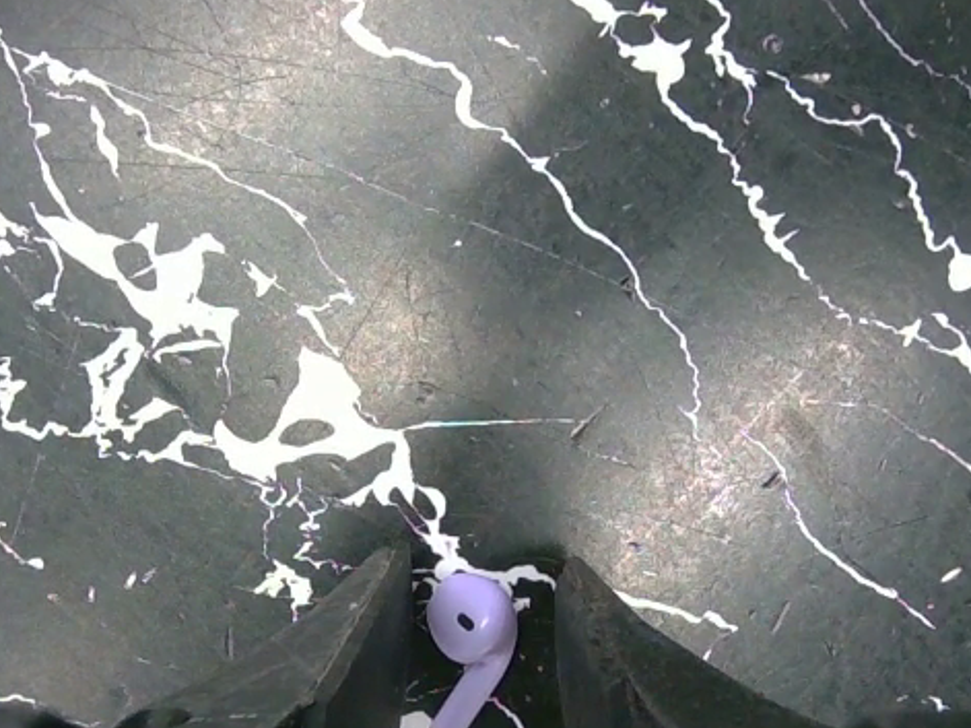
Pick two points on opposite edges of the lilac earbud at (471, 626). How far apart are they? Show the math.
True size ≈ 2.7 cm
Edge pixels: (470, 573), (475, 716)
Apparent size = √((475 - 470)² + (716 - 573)²) = 143 px
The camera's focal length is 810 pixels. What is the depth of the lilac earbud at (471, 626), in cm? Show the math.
Distance from the camera = focal length × true size / apparent size = 810 × 2.7 / 143 = 15.3 cm
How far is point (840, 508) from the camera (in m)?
0.153
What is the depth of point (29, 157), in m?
0.144
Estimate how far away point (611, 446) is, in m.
0.151
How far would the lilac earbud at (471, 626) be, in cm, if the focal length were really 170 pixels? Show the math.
Distance from the camera = focal length × true size / apparent size = 170 × 2.7 / 143 = 3.2 cm
